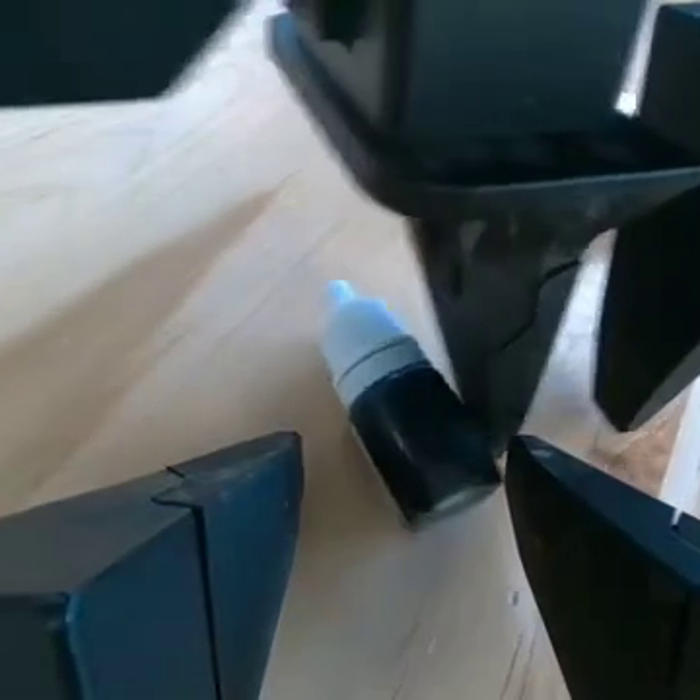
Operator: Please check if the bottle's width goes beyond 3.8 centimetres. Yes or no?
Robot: No.
